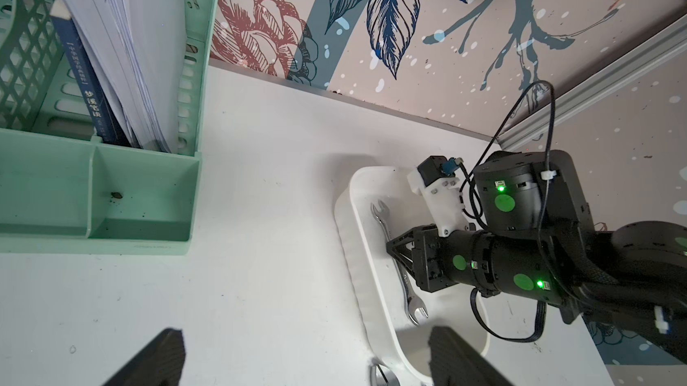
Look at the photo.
- Which side would I find the organiser at pixel (25,185) on relative to my fingers, left or right?
- Left.
- What forward advance puts the fingertips level with the organiser at pixel (25,185) (centimeters)?
- 15.8 centimeters.
